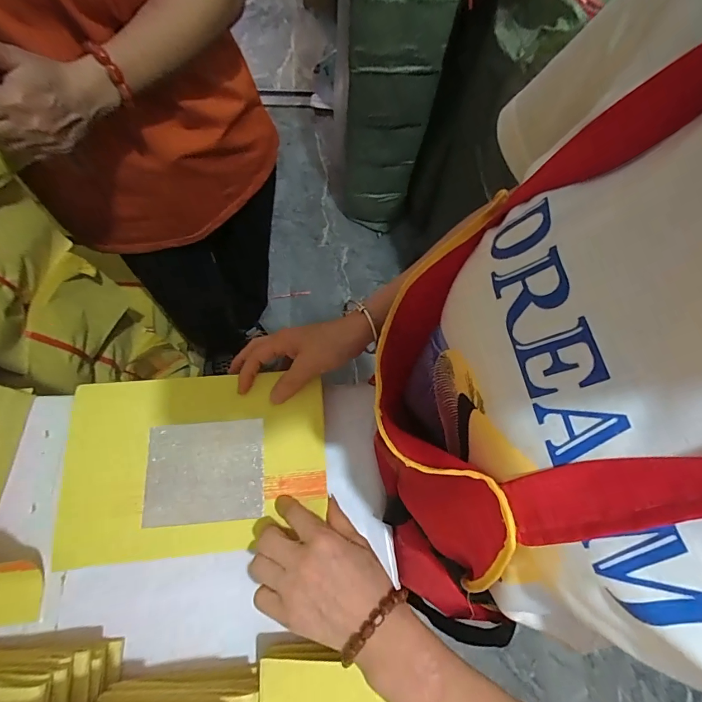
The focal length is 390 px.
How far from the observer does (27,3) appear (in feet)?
1.236

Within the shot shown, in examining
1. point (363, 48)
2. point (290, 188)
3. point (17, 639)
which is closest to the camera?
point (17, 639)

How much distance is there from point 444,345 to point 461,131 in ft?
3.499

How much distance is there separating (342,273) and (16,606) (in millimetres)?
1366

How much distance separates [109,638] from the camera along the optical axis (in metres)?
0.338

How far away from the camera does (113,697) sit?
295 mm

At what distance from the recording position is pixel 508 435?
166 millimetres

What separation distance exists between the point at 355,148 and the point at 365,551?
1306 mm

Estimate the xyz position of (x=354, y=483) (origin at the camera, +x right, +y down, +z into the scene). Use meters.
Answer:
(0.003, 0.135, 0.398)

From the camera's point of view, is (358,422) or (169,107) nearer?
(358,422)

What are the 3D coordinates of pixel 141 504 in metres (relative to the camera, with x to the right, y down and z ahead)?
(-0.187, 0.137, 0.350)

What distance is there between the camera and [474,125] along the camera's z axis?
104.6 cm

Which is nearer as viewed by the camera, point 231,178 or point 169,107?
point 169,107

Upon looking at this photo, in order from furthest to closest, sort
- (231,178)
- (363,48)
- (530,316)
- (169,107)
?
(363,48) > (231,178) > (169,107) > (530,316)

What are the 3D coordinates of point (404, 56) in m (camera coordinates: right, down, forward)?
(0.136, -0.743, 0.992)

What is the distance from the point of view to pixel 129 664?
1.086 feet

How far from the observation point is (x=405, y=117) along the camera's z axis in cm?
118.2

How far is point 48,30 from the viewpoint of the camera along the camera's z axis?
39.8 cm

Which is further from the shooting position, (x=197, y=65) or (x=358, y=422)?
(x=197, y=65)

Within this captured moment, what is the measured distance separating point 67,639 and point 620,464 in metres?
0.438

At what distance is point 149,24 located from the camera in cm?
43.4

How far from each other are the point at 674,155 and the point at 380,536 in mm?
351

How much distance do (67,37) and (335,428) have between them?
48.2 cm
